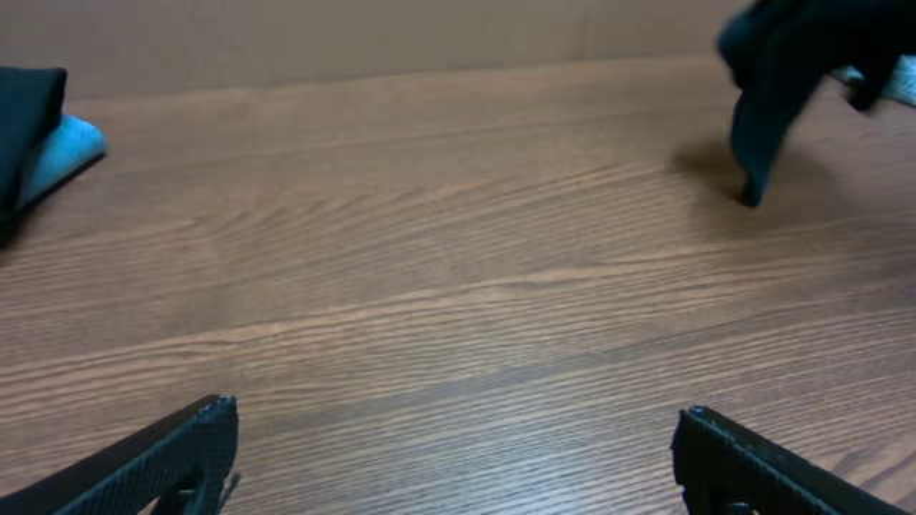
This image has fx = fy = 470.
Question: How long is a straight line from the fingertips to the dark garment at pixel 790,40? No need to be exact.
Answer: Roughly 381 millimetres

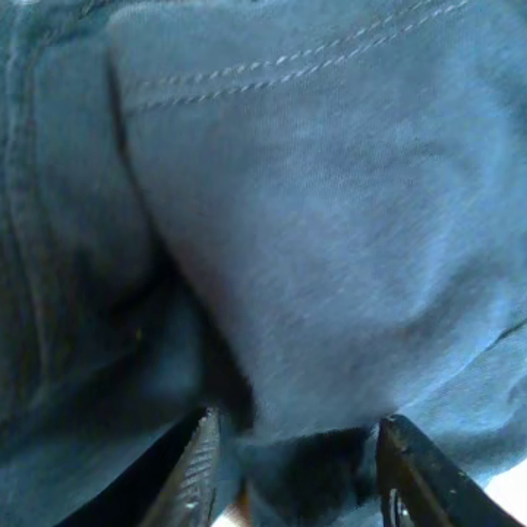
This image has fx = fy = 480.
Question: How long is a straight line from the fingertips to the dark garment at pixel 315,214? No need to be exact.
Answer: Roughly 44 millimetres

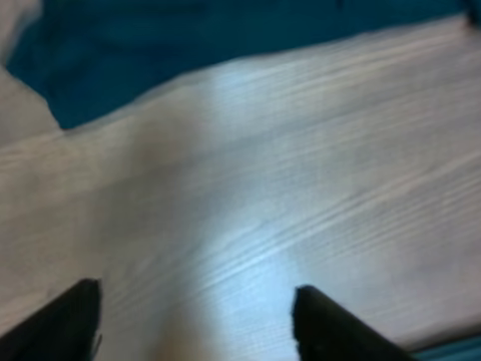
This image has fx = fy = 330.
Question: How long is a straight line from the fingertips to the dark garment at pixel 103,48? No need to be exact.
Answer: Roughly 252 millimetres

